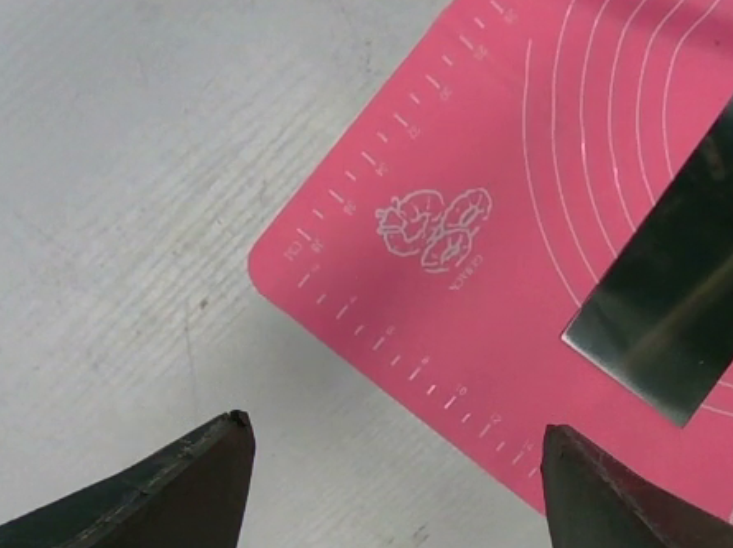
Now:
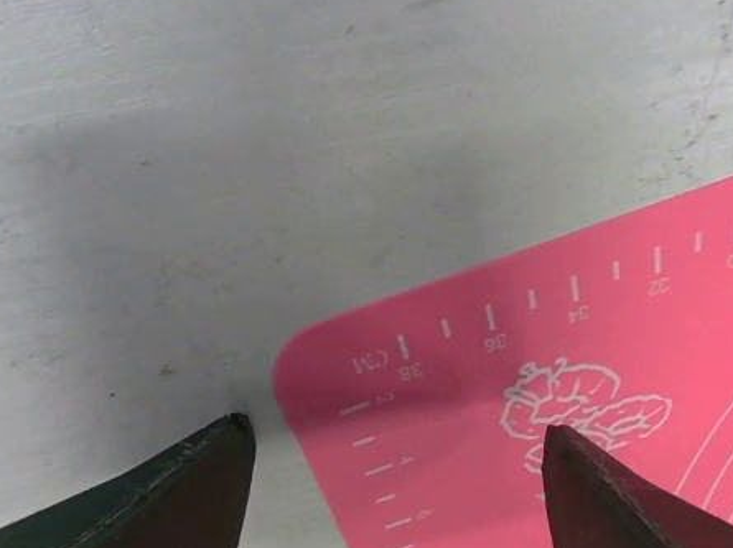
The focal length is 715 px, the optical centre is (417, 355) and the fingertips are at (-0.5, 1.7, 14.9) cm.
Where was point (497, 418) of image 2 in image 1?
[386, 249]
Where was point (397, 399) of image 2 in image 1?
[322, 264]
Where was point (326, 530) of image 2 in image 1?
[340, 365]
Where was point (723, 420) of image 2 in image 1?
[531, 183]
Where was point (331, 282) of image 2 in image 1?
[247, 219]
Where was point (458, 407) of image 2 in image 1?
[359, 253]
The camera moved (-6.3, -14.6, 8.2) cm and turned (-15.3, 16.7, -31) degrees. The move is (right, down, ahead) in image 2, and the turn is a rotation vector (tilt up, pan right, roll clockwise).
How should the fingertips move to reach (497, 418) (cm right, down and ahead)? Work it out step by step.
Match in image 1: (386, 249)
Lens distortion: small
With the camera's turn undone = (386, 249) rotated by (15.3, -16.7, 31) degrees = (291, -22)
Shift in y = -22 - 418 = -440 px
Pixels from centre = -22 - 355 = -377 px
Depth = (focal length * move down - pixels from centre * move ahead) / shift = (715 * (-14.6) - (-377) * 8.2) / (-440) = (-10439 - (-3091.4)) / (-440) = -7347.6 / (-440) = 16.7 cm
Right of the camera = (x - centre x) * depth / focal length = (497 - 417) * 16.7 / 715 = 1.9 cm
Down from the camera = (y - centre y) * depth / focal length = (418 - 355) * 16.7 / 715 = 1.5 cm
From the fingertips = (right, down, depth) - fingertips = (1.9, 1.5, 16.7) - (-0.5, 1.7, 14.9) = (2.4, -0.2, 1.8) cm
If I closed now, would that point be between the fingertips? maybe
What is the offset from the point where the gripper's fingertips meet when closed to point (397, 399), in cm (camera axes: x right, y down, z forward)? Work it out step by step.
Match in image 1: (322, 264)
Lens distortion: small
With the camera's turn undone = (322, 264) rotated by (15.3, -16.7, 31) degrees = (216, -53)
Shift in y = -53 - 399 = -452 px
Pixels from centre = -53 - 355 = -408 px
Depth = (focal length * move down - pixels from centre * move ahead) / shift = (715 * (-14.6) - (-408) * 8.2) / (-452) = (-10439 - (-3345.6)) / (-452) = -7093.4 / (-452) = 15.7 cm
Right of the camera = (x - centre x) * depth / focal length = (397 - 417) * 15.7 / 715 = -0.4 cm
Down from the camera = (y - centre y) * depth / focal length = (399 - 355) * 15.7 / 715 = 1.0 cm
From the fingertips = (right, down, depth) - fingertips = (-0.4, 1.0, 15.7) - (-0.5, 1.7, 14.9) = (0.1, -0.7, 0.8) cm
If I closed now, would that point be between the fingertips? maybe
